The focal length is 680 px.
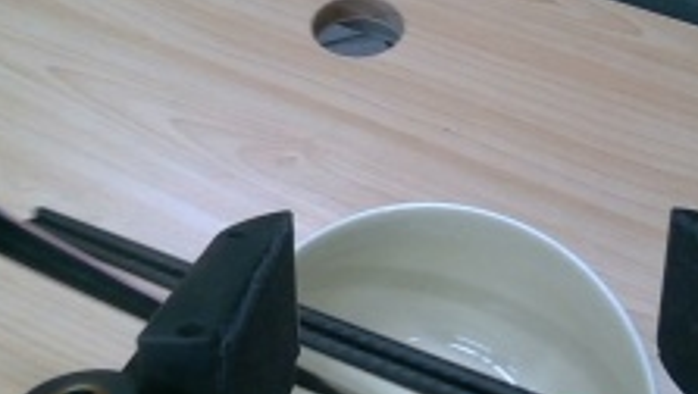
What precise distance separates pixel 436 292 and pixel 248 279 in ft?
0.524

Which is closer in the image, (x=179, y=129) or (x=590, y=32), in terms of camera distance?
(x=179, y=129)

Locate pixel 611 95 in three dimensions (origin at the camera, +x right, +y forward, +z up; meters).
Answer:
(0.134, 0.334, 0.052)

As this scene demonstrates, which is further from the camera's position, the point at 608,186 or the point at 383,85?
the point at 383,85

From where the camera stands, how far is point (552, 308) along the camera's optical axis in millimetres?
213

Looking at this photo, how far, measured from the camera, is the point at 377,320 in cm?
23.2

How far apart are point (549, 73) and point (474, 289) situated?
162mm

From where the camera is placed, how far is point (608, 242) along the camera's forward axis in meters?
0.285

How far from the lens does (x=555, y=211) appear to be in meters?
0.296

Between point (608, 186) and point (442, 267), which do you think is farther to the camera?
point (608, 186)

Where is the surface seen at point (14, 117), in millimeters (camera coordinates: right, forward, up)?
(-157, 341, 38)

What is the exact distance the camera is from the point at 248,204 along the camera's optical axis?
305mm

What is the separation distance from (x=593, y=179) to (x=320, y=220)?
4.96 inches

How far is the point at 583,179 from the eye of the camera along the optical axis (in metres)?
0.305

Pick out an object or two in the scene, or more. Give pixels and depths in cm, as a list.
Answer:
- bowl (574, 304): 20.4 cm

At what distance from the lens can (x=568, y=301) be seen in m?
0.206

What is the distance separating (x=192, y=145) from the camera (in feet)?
1.070

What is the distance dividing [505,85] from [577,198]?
7.4 cm
